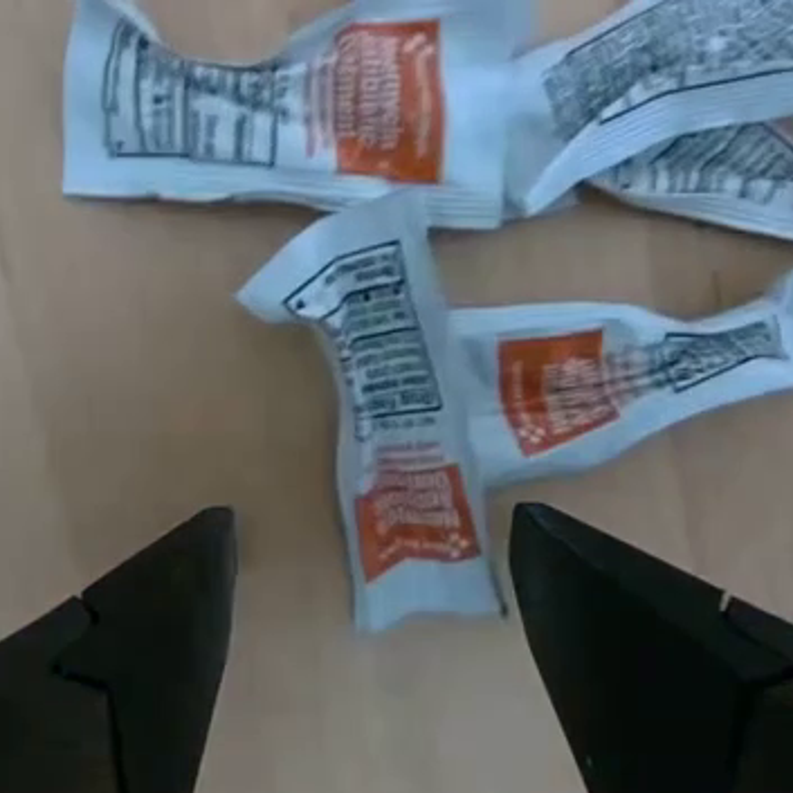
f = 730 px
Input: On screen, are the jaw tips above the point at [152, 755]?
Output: Yes.
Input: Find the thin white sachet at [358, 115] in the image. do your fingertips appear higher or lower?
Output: Lower.
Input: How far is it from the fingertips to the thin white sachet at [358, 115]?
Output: 5.9 cm.
